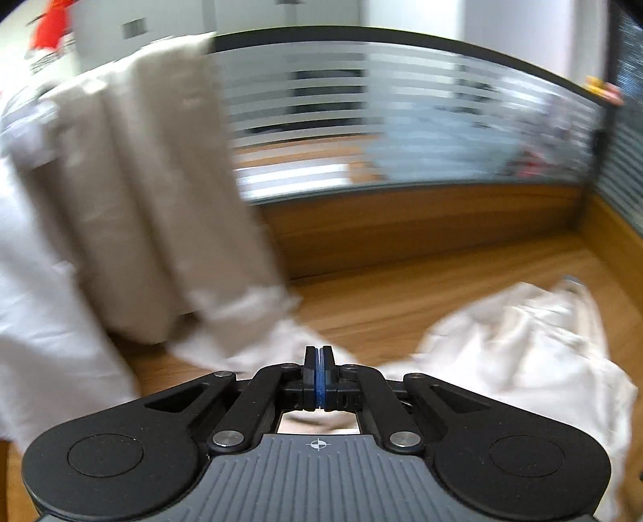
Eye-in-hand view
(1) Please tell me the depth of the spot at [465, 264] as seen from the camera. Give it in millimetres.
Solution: 434 millimetres
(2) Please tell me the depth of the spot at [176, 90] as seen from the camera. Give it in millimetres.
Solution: 218 millimetres
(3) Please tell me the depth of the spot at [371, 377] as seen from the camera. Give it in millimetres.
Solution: 97 millimetres
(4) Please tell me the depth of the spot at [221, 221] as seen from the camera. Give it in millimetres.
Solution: 284 millimetres
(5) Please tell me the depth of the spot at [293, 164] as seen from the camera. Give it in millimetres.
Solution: 323 millimetres
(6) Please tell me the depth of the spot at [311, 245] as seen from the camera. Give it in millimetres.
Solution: 396 millimetres
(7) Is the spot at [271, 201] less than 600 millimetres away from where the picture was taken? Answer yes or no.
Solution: yes
